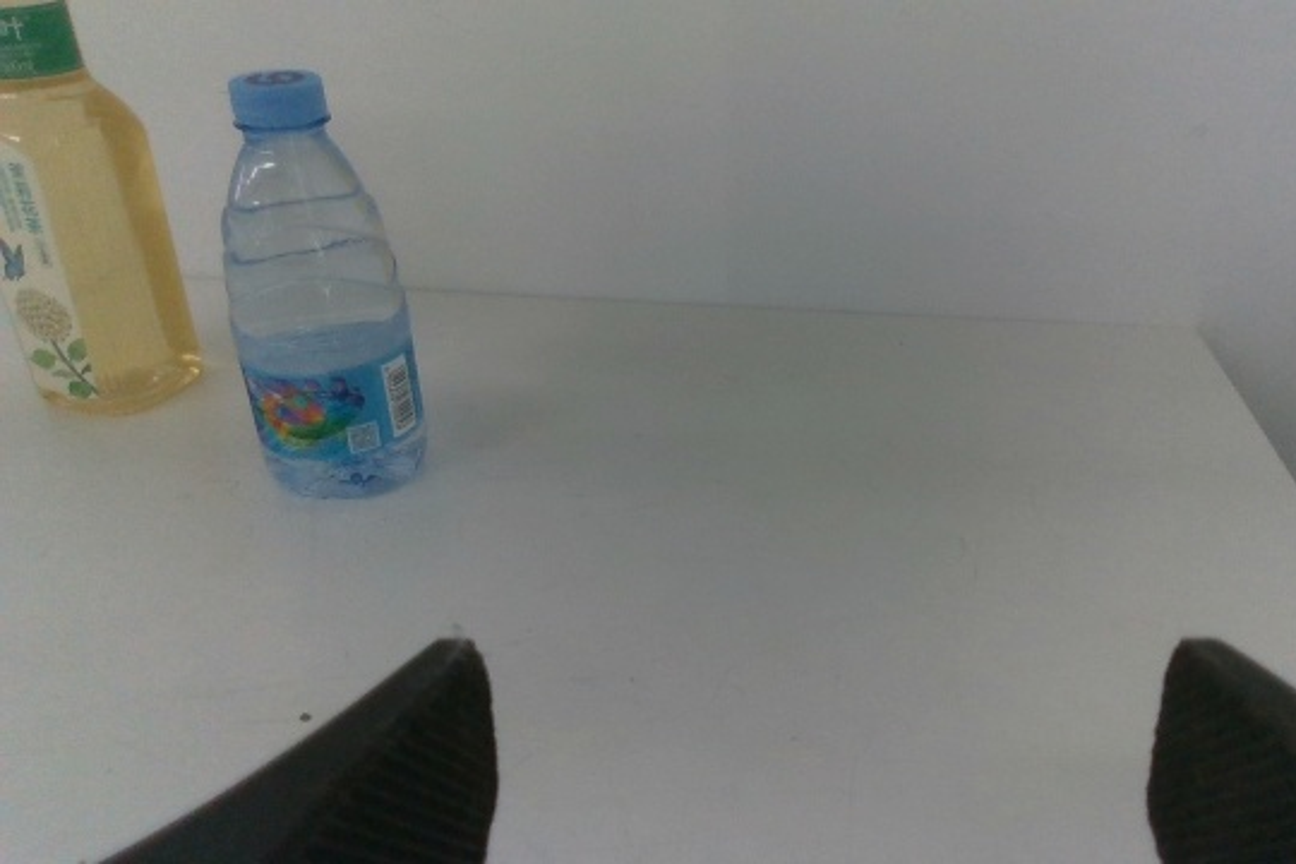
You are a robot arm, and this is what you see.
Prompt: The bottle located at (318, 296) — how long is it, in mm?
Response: 163

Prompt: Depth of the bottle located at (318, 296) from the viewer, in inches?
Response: 15.9

